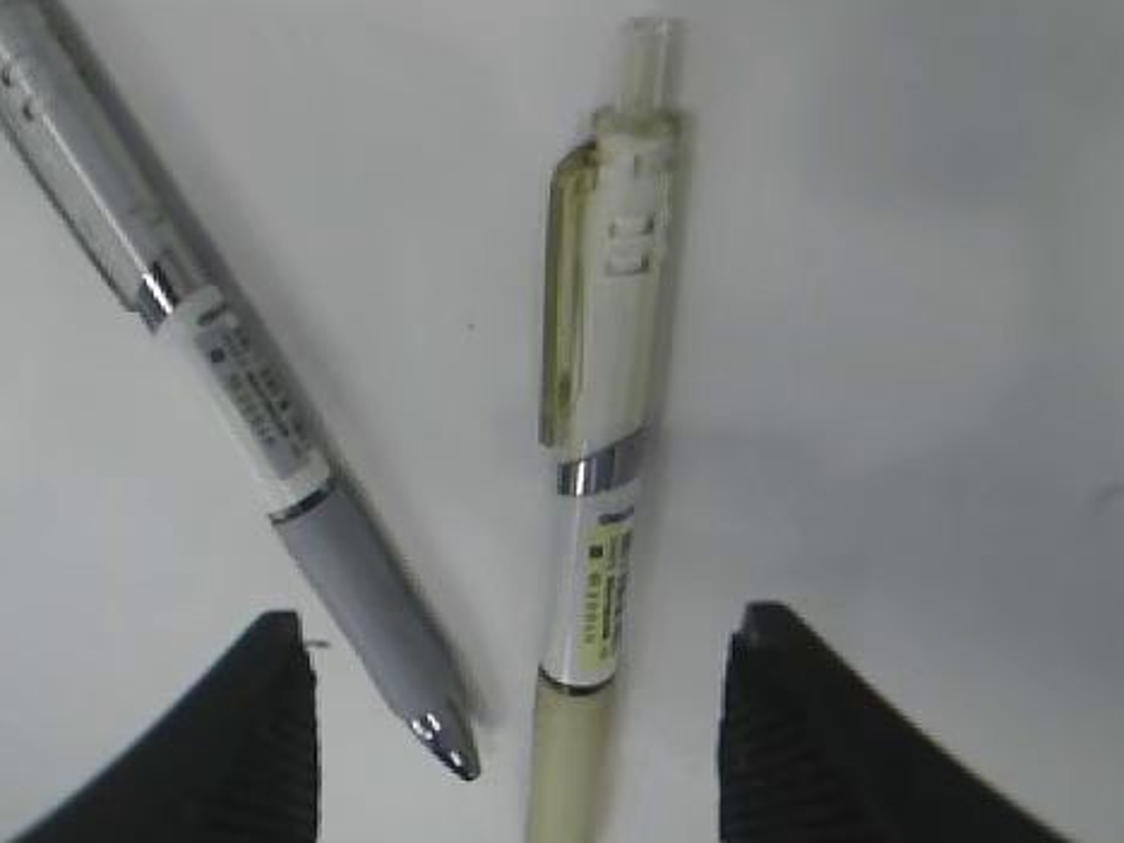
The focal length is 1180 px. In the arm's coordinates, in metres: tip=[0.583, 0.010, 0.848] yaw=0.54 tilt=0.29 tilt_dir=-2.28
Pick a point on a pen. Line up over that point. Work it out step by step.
Pen: at (606, 229)
Spot straight below the gripper: (597, 426)
Gap right in the image: about -0.002 m
Gap up in the image: about 0.027 m
Image right, in the arm's axes = (cos(yaw), sin(yaw)) = (cos(0.54), sin(0.54)) = (0.858, 0.514)
Image up, in the arm's axes = (-sin(yaw), cos(yaw)) = (-0.514, 0.858)
Move = gap right * image right + gap up * image up = -0.002 * (0.858, 0.514) + 0.027 * (-0.514, 0.858) = (-0.016, 0.022) m
Goal = tip + move = (0.583, 0.010) + (-0.016, 0.022) = (0.567, 0.032) m
Length of the move = sqrt((-0.016)^2 + 0.022^2) = 0.027 m
Lined up before the move (within 0.02 m)? 0.027 >= 0.02, so no
